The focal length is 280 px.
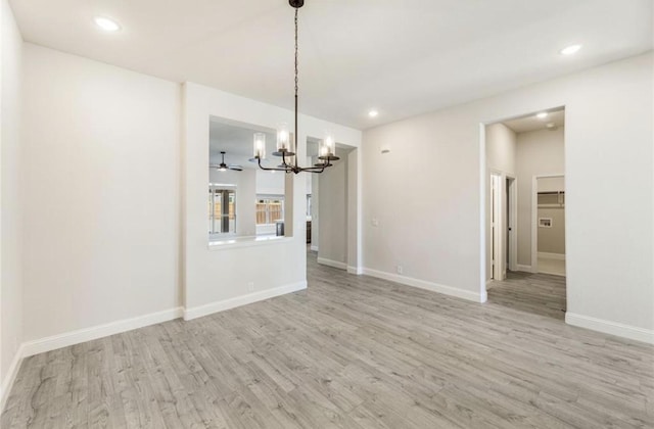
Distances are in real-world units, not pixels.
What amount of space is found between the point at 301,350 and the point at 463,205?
3.21 metres

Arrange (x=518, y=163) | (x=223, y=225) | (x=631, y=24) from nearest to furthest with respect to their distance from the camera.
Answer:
(x=631, y=24) → (x=518, y=163) → (x=223, y=225)

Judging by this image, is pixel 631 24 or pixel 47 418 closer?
pixel 47 418

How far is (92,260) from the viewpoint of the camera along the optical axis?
3059mm

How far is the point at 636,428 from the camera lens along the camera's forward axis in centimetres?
183

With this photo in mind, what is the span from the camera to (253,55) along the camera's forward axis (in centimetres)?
301

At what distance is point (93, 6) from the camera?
226cm

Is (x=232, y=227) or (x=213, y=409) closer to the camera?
(x=213, y=409)

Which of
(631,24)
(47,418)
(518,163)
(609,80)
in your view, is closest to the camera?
(47,418)

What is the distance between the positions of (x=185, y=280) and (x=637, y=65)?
5.66m

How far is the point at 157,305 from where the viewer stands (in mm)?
3498

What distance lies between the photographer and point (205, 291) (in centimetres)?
375

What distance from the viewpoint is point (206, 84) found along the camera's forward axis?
12.0 feet

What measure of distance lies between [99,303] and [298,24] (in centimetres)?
352

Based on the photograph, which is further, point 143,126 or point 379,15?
point 143,126

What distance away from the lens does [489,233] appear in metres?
5.11

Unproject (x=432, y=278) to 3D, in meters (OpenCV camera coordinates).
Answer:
(1.79, 1.08, 4.80)

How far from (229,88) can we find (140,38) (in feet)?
3.95

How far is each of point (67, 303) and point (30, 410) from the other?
3.94 feet

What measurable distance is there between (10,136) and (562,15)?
4658mm

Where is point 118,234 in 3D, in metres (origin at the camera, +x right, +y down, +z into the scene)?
(-2.36, 0.22, 3.21)

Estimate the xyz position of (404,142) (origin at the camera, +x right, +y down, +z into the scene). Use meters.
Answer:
(1.42, -1.32, 5.21)

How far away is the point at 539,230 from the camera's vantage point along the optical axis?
8.26 meters
